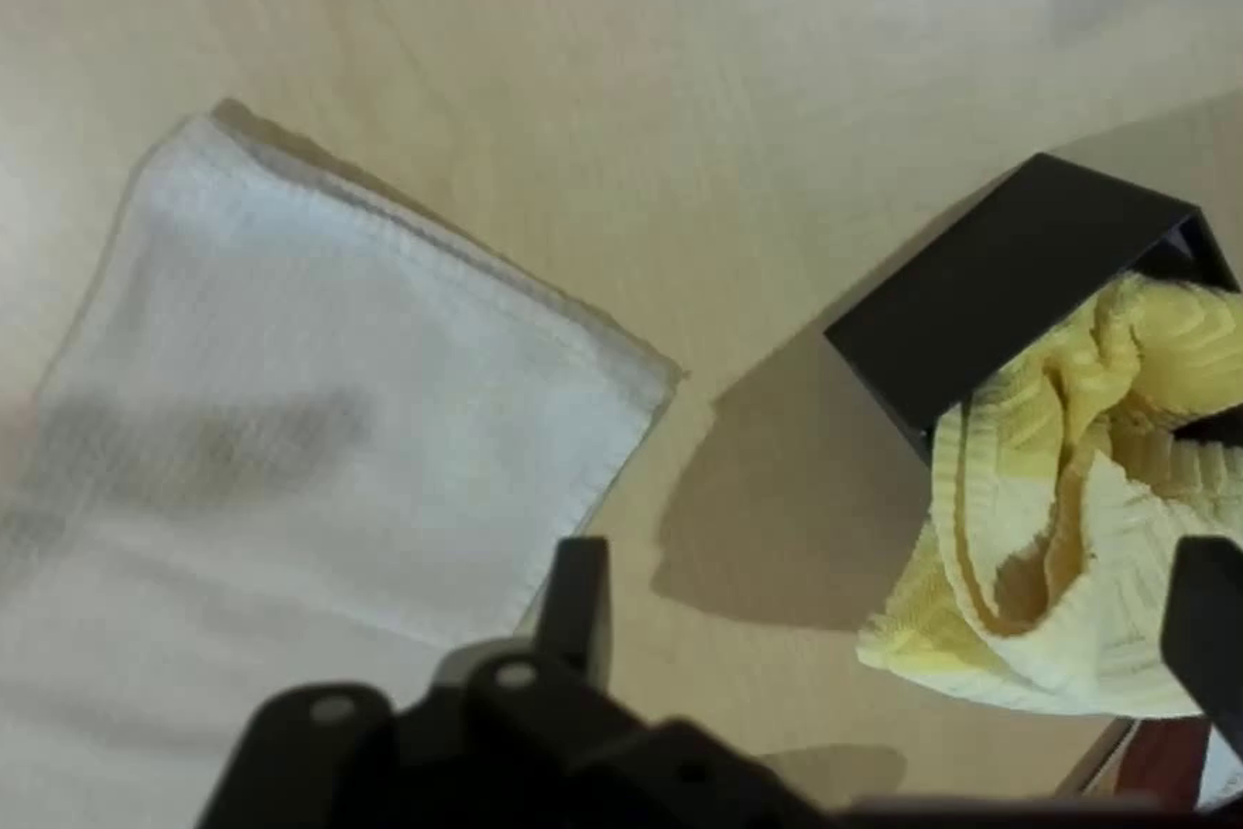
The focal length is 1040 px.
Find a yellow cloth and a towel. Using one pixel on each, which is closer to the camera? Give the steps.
Yellow cloth: at (1144, 572), depth ≈ 36.5 cm
Towel: at (257, 516), depth ≈ 44.2 cm
Comparison: 36.5 < 44.2
Closer: yellow cloth
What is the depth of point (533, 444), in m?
0.449
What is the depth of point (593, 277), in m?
0.431
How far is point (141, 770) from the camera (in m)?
0.490
